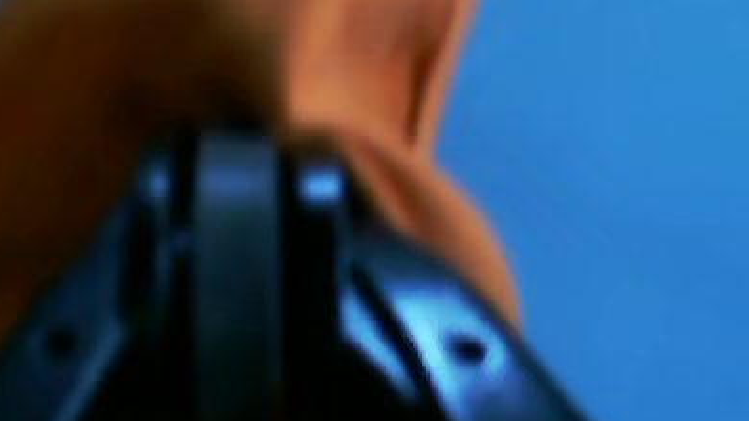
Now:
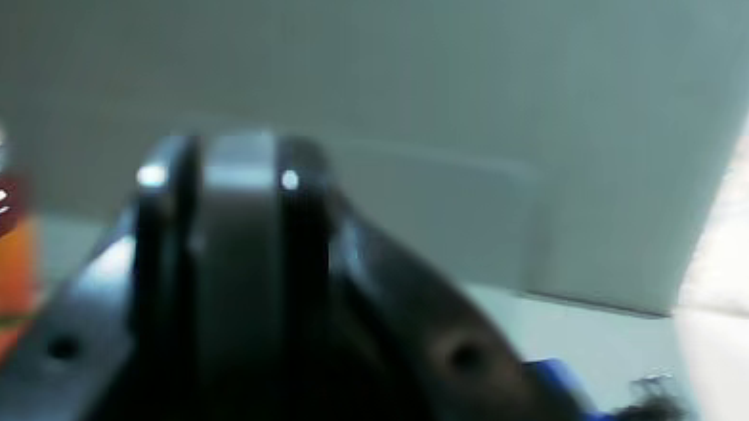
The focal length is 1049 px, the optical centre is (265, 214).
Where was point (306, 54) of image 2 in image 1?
out of view
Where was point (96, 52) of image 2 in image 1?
out of view
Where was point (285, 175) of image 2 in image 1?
on the gripper
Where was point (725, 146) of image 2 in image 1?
out of view
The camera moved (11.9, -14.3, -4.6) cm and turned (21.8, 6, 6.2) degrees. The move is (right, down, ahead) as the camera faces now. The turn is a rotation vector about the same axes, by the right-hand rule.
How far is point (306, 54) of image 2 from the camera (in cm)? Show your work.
Match in image 1: out of view, so can't triangulate
Estimated depth ~ 58.9 cm
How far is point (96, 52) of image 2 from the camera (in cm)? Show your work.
Match in image 1: out of view, so can't triangulate
Estimated depth ~ 61.0 cm
